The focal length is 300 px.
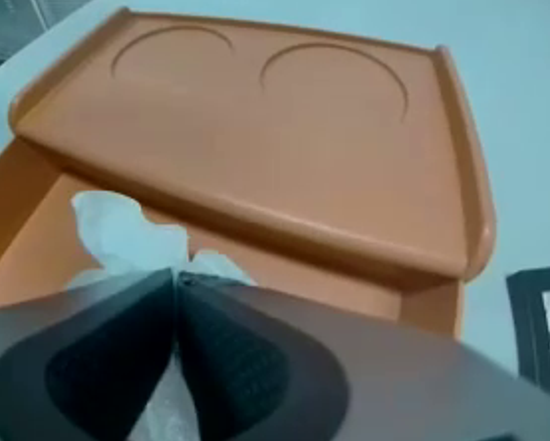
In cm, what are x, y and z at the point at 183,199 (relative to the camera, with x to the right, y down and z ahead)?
(-4.0, -0.8, 13.1)

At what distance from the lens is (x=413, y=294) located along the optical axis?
158 millimetres

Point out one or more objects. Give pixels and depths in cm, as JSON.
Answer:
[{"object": "box", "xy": [271, 118], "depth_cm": 14.7}]

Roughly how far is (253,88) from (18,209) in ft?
0.548

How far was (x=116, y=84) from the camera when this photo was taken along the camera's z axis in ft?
0.482

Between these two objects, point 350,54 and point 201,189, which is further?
point 350,54

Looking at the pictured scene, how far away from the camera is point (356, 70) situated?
168mm

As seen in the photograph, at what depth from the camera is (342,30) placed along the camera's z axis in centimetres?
31.2

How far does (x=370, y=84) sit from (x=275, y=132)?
0.067 metres

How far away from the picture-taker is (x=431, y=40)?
1.046 ft

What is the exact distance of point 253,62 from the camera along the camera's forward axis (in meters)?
0.164

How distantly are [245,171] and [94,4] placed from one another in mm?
442

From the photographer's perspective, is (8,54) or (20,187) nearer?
(20,187)

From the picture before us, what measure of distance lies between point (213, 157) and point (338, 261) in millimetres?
75

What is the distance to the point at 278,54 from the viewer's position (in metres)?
0.170

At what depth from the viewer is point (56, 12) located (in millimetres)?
903

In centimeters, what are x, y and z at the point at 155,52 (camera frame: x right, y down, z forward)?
(-7.4, -10.9, 16.4)

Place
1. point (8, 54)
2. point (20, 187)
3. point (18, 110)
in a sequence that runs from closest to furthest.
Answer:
point (18, 110), point (20, 187), point (8, 54)
